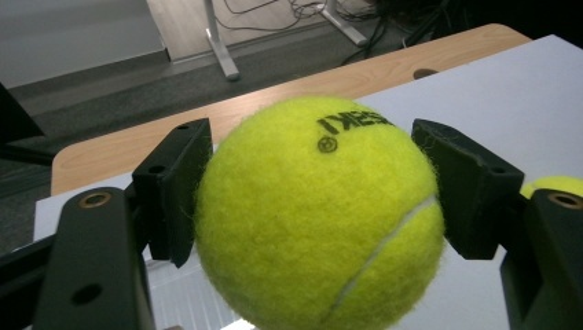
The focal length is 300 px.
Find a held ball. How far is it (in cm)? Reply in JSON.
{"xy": [319, 212], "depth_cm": 6.6}
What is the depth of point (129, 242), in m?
0.061
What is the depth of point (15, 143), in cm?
128.4
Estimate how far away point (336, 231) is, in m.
0.066
